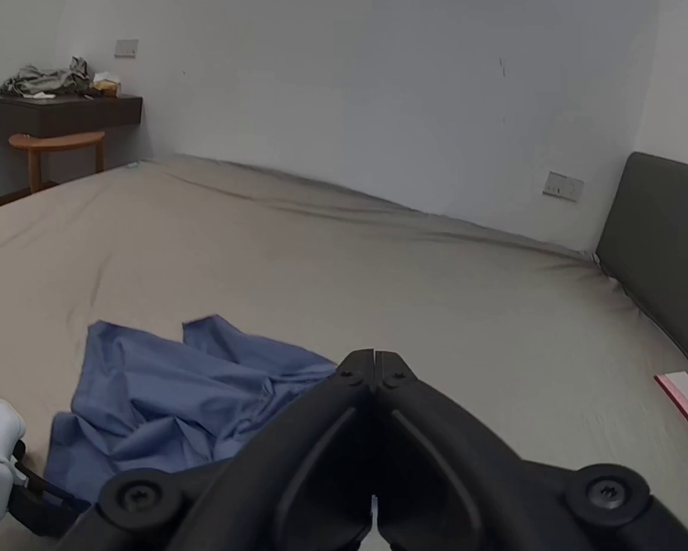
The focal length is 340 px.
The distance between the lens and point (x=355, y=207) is 47.5 inches.
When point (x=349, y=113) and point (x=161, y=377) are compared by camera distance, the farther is point (x=349, y=113).
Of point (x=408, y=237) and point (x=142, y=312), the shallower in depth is point (x=142, y=312).
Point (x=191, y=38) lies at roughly 46.8 inches from the camera.
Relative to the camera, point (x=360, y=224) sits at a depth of 42.8 inches.
